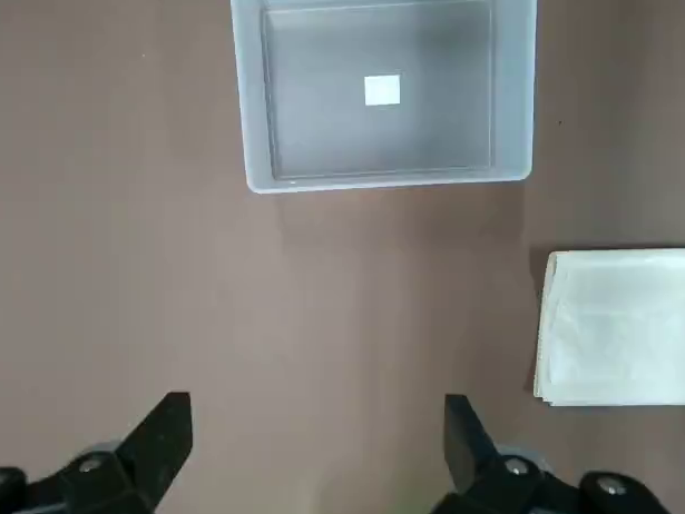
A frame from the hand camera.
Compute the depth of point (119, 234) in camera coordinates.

603mm or so.

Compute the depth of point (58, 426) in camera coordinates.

655mm or so.

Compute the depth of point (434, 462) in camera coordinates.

651mm or so.

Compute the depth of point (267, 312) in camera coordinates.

617mm or so.

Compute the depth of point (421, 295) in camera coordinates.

609mm or so.

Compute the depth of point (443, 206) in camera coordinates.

589mm or so.

